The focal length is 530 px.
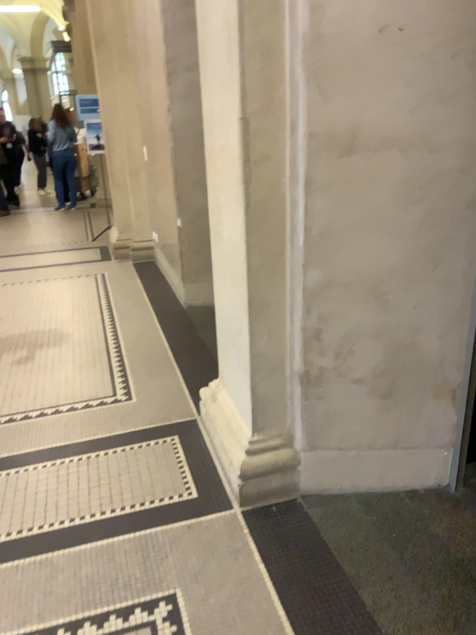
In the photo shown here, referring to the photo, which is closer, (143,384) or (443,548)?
(443,548)

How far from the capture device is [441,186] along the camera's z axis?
1.79m

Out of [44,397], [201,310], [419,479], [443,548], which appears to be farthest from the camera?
[201,310]

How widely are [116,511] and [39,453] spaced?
0.63 metres

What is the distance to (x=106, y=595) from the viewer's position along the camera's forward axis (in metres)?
1.78

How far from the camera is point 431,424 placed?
83.7 inches

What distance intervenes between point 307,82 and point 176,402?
1909 mm

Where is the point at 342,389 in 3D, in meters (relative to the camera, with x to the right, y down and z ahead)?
(0.40, 0.29, 2.07)

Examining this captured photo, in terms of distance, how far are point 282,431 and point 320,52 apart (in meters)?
1.41

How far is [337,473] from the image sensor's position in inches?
86.8

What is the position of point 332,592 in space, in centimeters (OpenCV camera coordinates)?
(31, 92, 175)

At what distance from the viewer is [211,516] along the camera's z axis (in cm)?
212

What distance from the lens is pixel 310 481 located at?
2209mm

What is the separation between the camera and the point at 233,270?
2053 millimetres

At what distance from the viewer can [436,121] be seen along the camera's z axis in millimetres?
1715

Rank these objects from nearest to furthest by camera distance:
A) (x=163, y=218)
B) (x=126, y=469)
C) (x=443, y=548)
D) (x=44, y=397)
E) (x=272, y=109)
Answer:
(x=272, y=109) → (x=443, y=548) → (x=126, y=469) → (x=44, y=397) → (x=163, y=218)

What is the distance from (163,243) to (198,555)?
3.37 m

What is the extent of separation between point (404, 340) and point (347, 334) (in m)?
0.22

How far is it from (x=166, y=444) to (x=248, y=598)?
3.25 feet

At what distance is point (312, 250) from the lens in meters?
1.87

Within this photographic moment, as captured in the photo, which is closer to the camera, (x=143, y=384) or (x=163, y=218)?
(x=143, y=384)

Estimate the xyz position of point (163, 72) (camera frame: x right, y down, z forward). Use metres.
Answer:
(-0.56, -1.81, 3.93)

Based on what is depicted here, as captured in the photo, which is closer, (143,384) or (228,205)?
(228,205)
